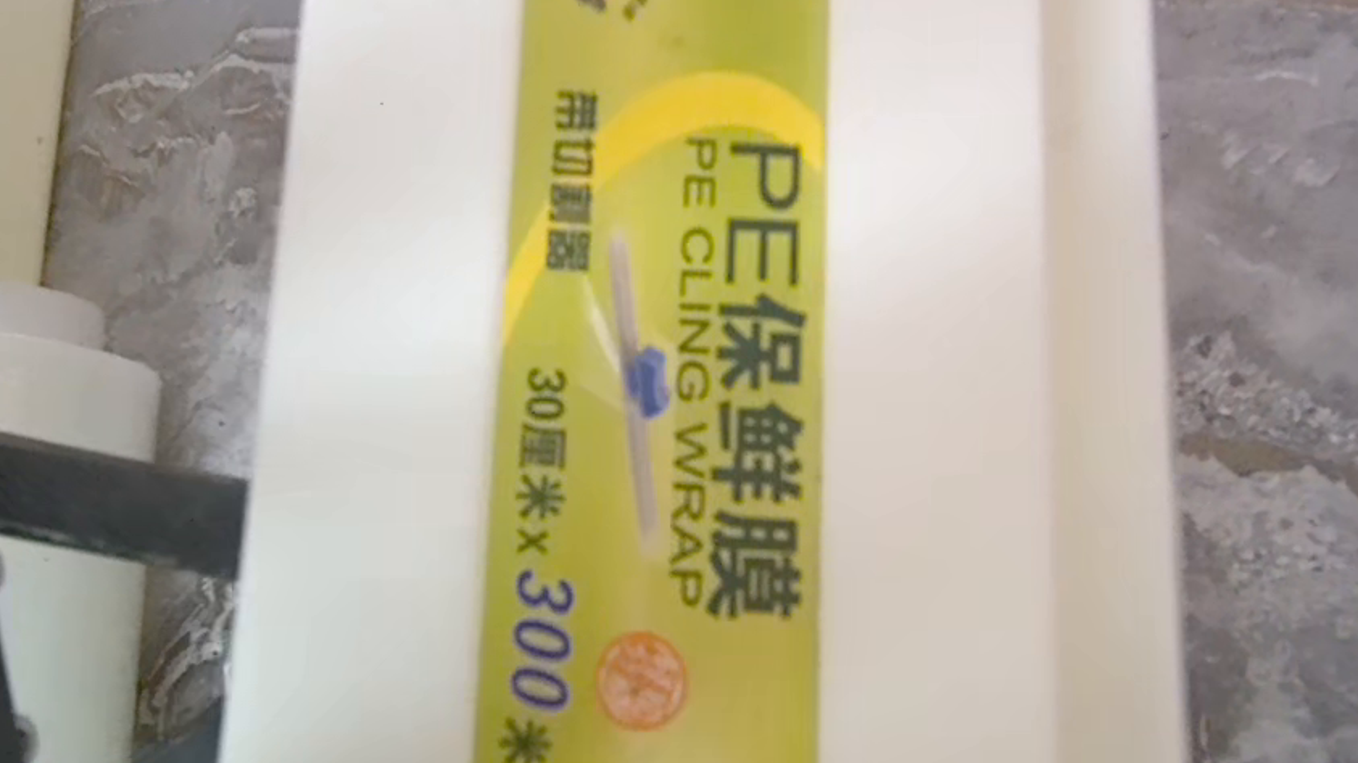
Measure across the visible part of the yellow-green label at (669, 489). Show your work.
Real size: about 3.0 cm
Edges: (493, 485), (818, 493)
Size in the image = sqrt((818 - 493)^2 + (493 - 485)^2) = 325 px
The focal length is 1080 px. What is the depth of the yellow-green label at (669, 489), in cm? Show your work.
Distance from the camera = focal length * real size / size in the image = 1080 * 3.0 / 325 = 10.0 cm
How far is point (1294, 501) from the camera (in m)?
0.170
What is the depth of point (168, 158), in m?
0.304
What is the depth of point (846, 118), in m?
0.106
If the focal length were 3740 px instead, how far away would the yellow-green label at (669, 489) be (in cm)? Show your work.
Distance from the camera = focal length * real size / size in the image = 3740 * 3.0 / 325 = 34.5 cm
